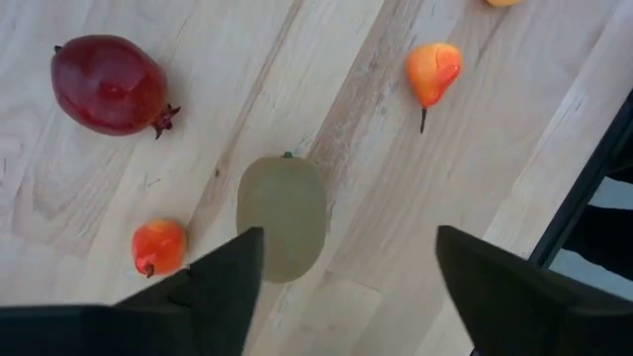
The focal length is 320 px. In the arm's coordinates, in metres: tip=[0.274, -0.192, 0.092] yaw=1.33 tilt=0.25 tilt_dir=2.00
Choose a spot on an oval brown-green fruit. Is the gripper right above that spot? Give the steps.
Oval brown-green fruit: pixel (280, 215)
Going straight down, the gripper lands at: (316, 196)
Offset right in the picture: about -0.020 m
Offset up in the picture: about -0.007 m
Picture right, in the arm's axes = (cos(yaw), sin(yaw)) = (cos(1.33), sin(1.33)) = (0.238, 0.971)
Picture up, in the arm's axes = (-sin(yaw), cos(yaw)) = (-0.971, 0.238)
Move = offset right * picture right + offset up * picture up = -0.020 * (0.238, 0.971) + (-0.007) * (-0.971, 0.238) = (0.002, -0.021) m
Target = tip + move = (0.274, -0.192) + (0.002, -0.021) = (0.276, -0.213) m
Distance to move = sqrt(0.002^2 + (-0.021)^2) = 0.021 m
Lined up (within 0.02 m)? 0.021 >= 0.02, so no
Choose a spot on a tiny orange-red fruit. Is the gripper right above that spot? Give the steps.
Tiny orange-red fruit: pixel (158, 246)
Going straight down, the gripper lands at: (316, 196)
Offset right in the picture: about -0.085 m
Offset up in the picture: about -0.029 m
Picture right, in the arm's axes = (cos(yaw), sin(yaw)) = (cos(1.33), sin(1.33)) = (0.238, 0.971)
Picture up, in the arm's axes = (-sin(yaw), cos(yaw)) = (-0.971, 0.238)
Move = offset right * picture right + offset up * picture up = -0.085 * (0.238, 0.971) + (-0.029) * (-0.971, 0.238) = (0.008, -0.089) m
Target = tip + move = (0.274, -0.192) + (0.008, -0.089) = (0.282, -0.281) m
Distance to move = sqrt(0.008^2 + (-0.089)^2) = 0.089 m
Lined up (within 0.02 m)? 0.089 >= 0.02, so no
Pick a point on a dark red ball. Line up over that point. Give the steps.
Dark red ball: pixel (109, 84)
Going straight down, the gripper lands at: (316, 196)
Offset right in the picture: about -0.093 m
Offset up in the picture: about 0.055 m
Picture right, in the arm's axes = (cos(yaw), sin(yaw)) = (cos(1.33), sin(1.33)) = (0.238, 0.971)
Picture up, in the arm's axes = (-sin(yaw), cos(yaw)) = (-0.971, 0.238)
Move = offset right * picture right + offset up * picture up = -0.093 * (0.238, 0.971) + 0.055 * (-0.971, 0.238) = (-0.076, -0.077) m
Target = tip + move = (0.274, -0.192) + (-0.076, -0.077) = (0.198, -0.269) m
Distance to move = sqrt((-0.076)^2 + (-0.077)^2) = 0.108 m
Lined up before moving (within 0.02 m)? 0.108 >= 0.02, so no
